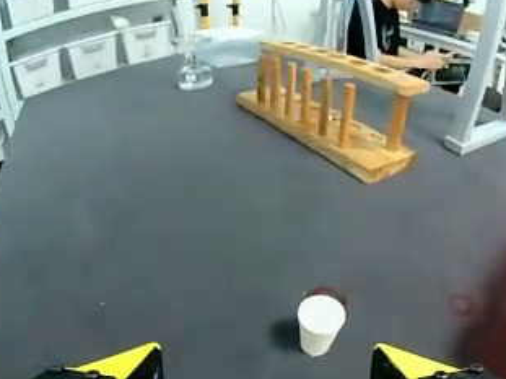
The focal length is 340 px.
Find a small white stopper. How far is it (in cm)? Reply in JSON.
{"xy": [318, 324], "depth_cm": 14.6}
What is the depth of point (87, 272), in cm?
20.5
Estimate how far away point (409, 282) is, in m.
0.196
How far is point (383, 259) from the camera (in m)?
0.212
